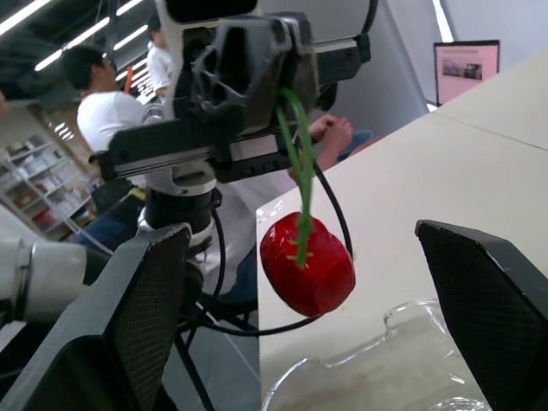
I need the actual distance from the spot at pixel (54,257) to the spot at pixel (142,320), not the on-screen one. (Unit: centimeters) Digits only.
=> 27.6
Camera-to-hanging cherry near (311,256) range? (Unit: centimeters) Digits only.
=> 9.4
Checking: how far is the spot at pixel (488,320) from my camera right now? (Unit: centimeters) Digits only.
=> 7.0
In this picture, how far from the camera is the spot at pixel (332,54)? (Unit: centimeters) Digits only.
=> 13.3
